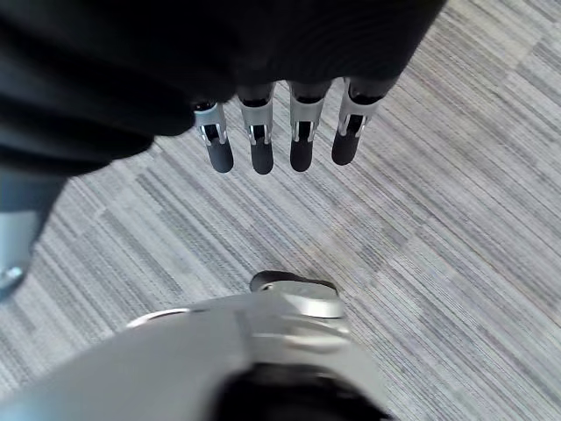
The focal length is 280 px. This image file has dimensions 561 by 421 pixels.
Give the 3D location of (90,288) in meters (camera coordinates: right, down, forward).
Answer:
(-0.360, 0.131, 0.567)

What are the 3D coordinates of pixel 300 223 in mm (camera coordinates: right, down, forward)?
(66, -1, 548)

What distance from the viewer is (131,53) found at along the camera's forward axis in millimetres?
71

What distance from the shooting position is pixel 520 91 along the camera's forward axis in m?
0.540

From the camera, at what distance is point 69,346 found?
0.548 metres

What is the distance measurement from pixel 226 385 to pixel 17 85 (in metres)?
0.172

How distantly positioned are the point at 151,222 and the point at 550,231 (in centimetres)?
76.7

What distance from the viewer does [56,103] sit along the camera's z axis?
0.076 metres

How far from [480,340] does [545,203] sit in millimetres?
283

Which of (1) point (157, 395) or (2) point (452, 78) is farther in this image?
(2) point (452, 78)

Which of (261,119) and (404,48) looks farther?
(261,119)

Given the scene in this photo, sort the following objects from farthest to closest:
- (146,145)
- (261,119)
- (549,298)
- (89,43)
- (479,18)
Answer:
(479,18), (549,298), (261,119), (146,145), (89,43)

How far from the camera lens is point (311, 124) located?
0.146m

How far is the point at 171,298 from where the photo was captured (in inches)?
21.61

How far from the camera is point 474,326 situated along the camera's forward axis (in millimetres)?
502

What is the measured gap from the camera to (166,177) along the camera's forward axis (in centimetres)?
58.7

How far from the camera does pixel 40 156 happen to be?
92 millimetres

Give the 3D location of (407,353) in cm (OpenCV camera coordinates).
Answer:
(25.7, 23.9, 51.1)

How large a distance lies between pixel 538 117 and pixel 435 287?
1.281ft

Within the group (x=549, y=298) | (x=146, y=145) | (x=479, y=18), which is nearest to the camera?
(x=146, y=145)

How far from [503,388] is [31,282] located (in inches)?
36.68

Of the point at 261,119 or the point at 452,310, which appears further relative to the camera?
the point at 452,310

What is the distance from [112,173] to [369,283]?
57.5 centimetres
